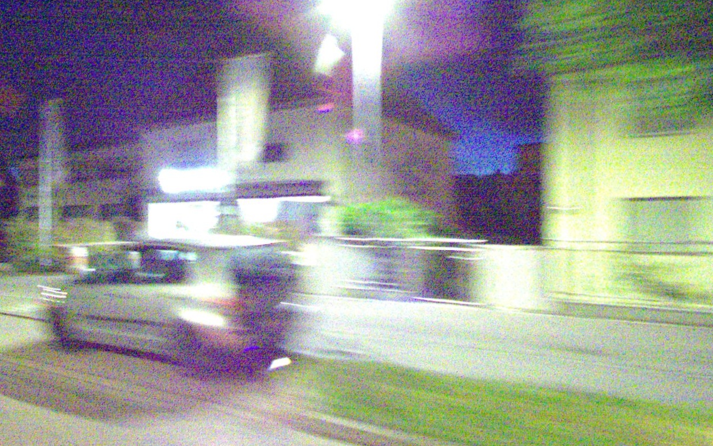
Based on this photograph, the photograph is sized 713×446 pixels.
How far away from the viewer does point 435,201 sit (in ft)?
87.9

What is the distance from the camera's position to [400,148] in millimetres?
23653

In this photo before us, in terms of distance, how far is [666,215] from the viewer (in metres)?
15.3

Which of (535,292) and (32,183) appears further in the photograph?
(32,183)

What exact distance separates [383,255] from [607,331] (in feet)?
15.5

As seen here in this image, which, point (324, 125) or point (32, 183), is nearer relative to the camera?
point (324, 125)

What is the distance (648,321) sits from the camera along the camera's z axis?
30.8 ft

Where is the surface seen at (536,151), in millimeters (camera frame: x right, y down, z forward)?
(13790, -5406, 47247)

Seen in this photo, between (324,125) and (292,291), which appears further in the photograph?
(324,125)

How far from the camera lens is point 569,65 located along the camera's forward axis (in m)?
4.44

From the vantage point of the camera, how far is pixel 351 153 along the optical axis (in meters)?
20.2

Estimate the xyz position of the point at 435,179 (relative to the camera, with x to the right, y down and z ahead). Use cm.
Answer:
(349, -191, 2682)

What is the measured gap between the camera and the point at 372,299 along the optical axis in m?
11.6

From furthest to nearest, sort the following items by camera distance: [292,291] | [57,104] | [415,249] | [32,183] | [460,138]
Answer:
[32,183]
[460,138]
[57,104]
[415,249]
[292,291]

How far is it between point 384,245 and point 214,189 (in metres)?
10.1

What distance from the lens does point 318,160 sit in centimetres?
1956

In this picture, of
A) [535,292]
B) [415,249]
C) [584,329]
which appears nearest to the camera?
[584,329]

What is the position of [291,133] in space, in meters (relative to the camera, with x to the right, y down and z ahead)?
(-2.28, -3.05, 20.11)

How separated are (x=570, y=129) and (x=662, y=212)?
2.97 metres

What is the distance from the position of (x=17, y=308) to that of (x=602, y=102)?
47.9 ft

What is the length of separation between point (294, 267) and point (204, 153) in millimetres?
16802

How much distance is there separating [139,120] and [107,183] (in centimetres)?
863

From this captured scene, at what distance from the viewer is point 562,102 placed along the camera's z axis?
53.2ft
